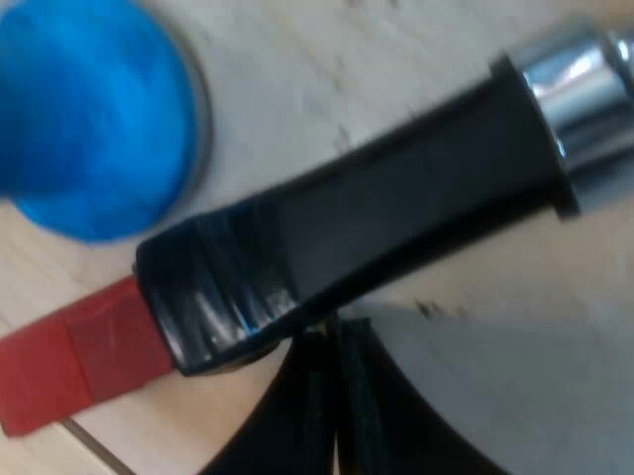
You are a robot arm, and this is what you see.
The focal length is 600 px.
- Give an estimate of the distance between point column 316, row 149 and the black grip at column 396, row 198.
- 1.2 inches
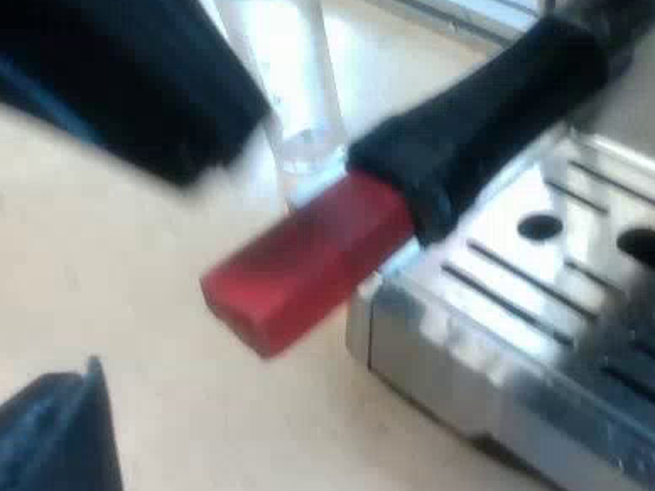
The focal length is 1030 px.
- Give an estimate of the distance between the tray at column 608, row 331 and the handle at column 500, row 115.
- 4.1 inches
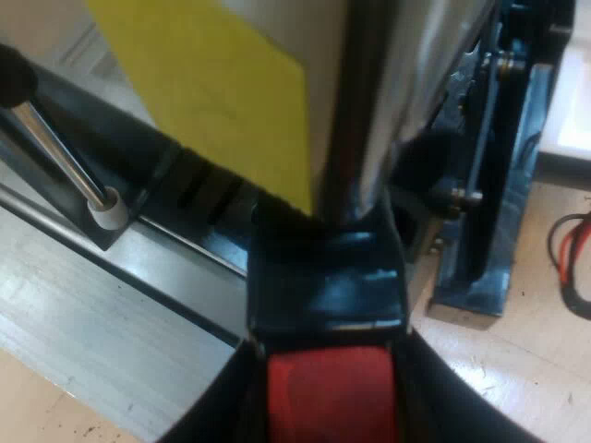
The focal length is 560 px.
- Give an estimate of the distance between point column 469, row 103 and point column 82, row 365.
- 7.4 inches
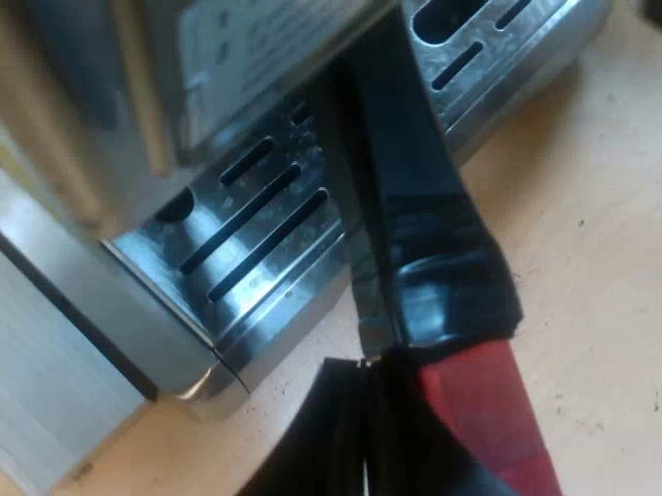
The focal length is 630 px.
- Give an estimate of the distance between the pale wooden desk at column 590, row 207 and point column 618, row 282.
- 1.8 inches
